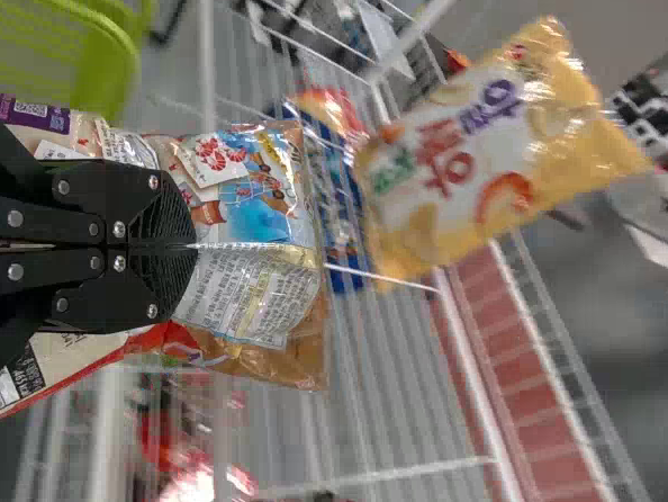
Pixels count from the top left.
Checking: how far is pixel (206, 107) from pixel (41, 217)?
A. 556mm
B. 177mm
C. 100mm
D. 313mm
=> D
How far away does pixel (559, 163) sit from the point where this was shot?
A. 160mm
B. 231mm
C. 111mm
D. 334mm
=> D
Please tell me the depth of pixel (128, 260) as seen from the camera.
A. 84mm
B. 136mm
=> B
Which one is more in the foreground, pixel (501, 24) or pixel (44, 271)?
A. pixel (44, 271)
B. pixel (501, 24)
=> A
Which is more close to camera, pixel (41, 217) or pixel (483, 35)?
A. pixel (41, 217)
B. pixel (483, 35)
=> A
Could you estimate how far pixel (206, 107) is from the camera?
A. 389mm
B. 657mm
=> A
